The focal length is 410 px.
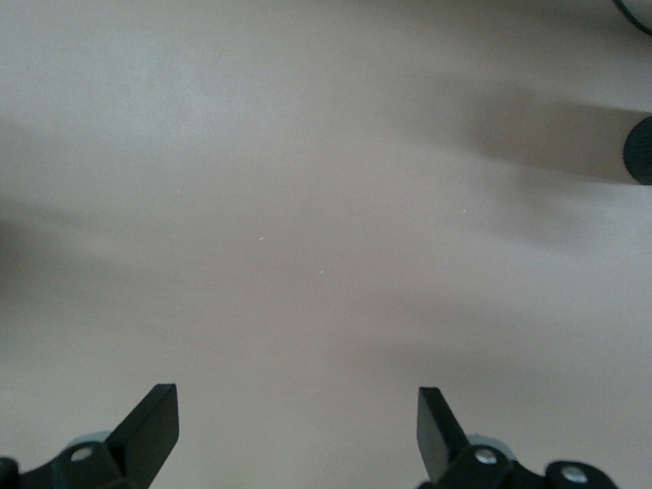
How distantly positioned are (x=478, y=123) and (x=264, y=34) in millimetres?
306

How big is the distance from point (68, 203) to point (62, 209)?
0.01 m

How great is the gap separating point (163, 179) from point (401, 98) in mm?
340

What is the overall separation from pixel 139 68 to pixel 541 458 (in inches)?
31.97

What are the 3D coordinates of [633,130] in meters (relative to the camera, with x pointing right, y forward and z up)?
(0.410, 0.540, 0.152)

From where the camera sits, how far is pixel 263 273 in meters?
0.58

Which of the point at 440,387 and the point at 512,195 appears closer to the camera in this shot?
the point at 512,195

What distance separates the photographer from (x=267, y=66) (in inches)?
21.20

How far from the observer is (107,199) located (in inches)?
22.32

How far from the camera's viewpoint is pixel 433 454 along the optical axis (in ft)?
0.42

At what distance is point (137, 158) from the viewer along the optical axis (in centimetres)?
55.8

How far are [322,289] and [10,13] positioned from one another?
0.54 metres

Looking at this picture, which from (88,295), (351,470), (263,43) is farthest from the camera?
(351,470)

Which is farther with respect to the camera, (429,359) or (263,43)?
(429,359)

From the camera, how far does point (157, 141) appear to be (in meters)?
0.55

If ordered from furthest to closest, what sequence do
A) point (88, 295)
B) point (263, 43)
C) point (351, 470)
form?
1. point (351, 470)
2. point (88, 295)
3. point (263, 43)

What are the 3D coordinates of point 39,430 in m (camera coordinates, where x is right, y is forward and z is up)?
(-0.439, 0.622, -0.285)

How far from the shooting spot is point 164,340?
59.8 centimetres

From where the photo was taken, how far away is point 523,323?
0.59 m

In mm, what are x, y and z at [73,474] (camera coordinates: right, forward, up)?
(-61, 98, -56)

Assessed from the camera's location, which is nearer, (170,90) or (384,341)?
(170,90)

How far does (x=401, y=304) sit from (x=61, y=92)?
54.6cm

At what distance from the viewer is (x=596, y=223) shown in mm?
566
